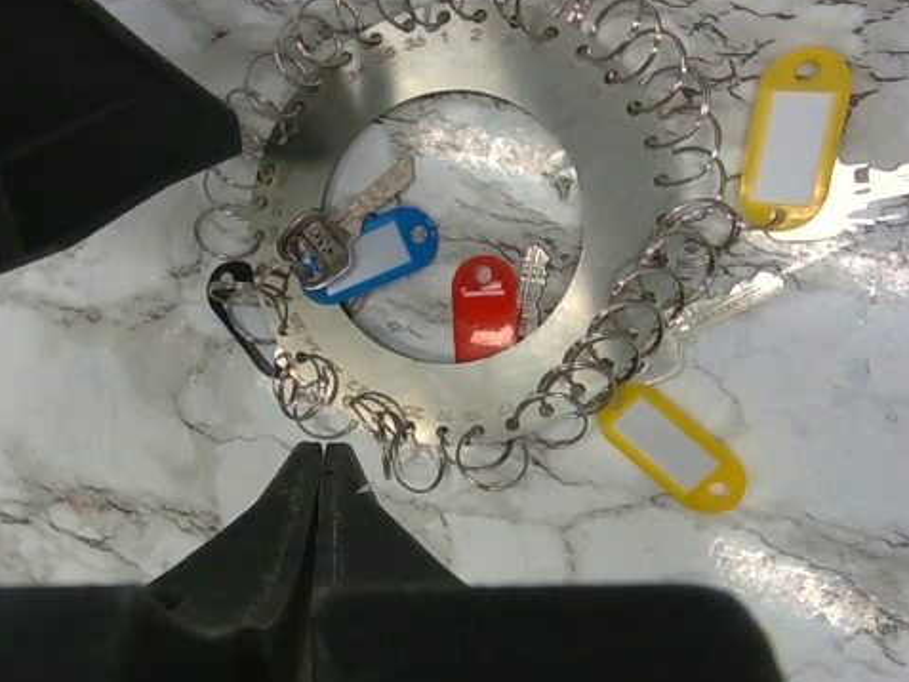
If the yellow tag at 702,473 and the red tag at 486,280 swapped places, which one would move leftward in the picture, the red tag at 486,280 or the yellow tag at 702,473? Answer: the yellow tag
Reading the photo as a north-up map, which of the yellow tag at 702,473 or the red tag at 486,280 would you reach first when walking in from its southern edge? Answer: the yellow tag
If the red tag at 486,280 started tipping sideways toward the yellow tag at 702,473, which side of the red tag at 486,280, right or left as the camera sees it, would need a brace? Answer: right
